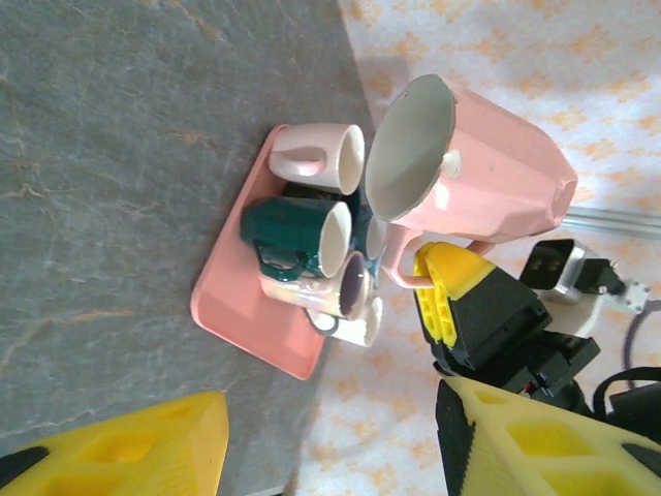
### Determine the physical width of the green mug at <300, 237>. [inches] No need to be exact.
Approximately 5 inches.

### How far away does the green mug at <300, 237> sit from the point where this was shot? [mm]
Approximately 424 millimetres.

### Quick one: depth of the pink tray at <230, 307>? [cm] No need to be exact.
Approximately 48 centimetres.

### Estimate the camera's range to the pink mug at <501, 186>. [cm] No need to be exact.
Approximately 22 centimetres.

